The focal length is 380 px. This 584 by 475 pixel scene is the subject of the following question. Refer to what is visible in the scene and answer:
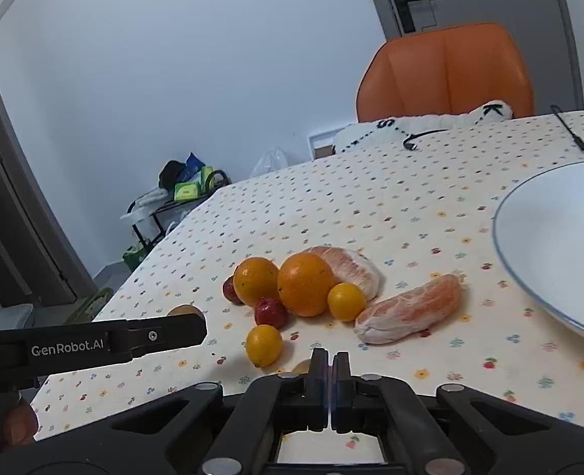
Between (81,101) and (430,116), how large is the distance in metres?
2.165

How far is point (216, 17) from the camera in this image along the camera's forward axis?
164.6 cm

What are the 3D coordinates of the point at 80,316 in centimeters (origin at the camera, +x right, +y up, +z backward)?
(-153.3, -52.8, -237.5)

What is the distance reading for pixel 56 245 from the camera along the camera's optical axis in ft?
8.132

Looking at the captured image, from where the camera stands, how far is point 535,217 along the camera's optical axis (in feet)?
0.732

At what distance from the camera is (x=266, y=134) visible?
190.8 cm

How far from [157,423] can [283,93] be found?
1.859 metres

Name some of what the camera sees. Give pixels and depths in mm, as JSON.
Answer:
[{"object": "small yellow fruit", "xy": [264, 345], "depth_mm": 230}]

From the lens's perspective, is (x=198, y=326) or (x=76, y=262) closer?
(x=198, y=326)

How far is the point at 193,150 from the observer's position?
2.054 m

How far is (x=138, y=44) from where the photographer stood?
5.921 feet

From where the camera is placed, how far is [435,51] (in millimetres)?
863

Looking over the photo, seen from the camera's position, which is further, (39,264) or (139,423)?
(39,264)

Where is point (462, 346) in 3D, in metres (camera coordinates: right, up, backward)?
(0.093, -0.060, -0.188)

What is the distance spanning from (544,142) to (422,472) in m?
0.462

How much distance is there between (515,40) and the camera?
52.11 inches

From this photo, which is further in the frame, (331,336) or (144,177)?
(144,177)

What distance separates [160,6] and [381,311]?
2087 mm
